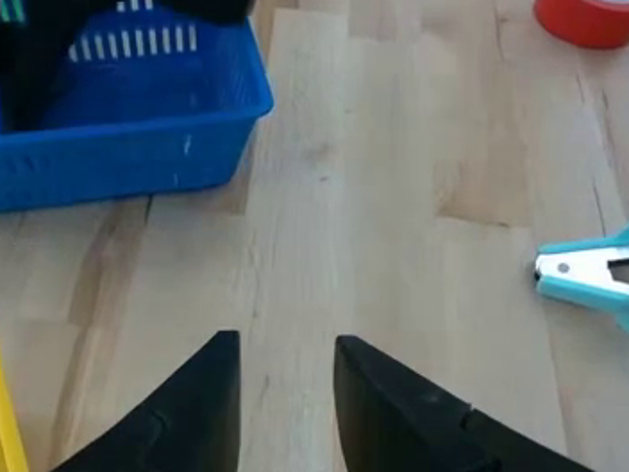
**Question:** Now determine: the surface at x=304, y=204 or the surface at x=454, y=72, which is farther from the camera? Format: JSON
**Answer:** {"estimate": "surface at x=454, y=72"}

**Question:** whats closer to the camera the surface at x=424, y=74 or the surface at x=267, y=385
Format: JSON
**Answer:** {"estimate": "surface at x=267, y=385"}

**Question:** the depth at the surface at x=347, y=77 (inches)? Roughly is fine. Format: JSON
**Answer:** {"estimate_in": 15}

**Question:** distance from camera to the surface at x=508, y=52 (inches)? Roughly is fine. Format: JSON
**Answer:** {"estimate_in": 16}

**Question:** What's the depth to the surface at x=499, y=324 (inches)? Roughly is fine. Format: JSON
**Answer:** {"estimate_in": 11}

**Question:** In three-dimensional space, how far apart are the surface at x=304, y=204 and the surface at x=499, y=324 (inches)? Roughly is fine. Format: JSON
**Answer:** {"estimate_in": 4}

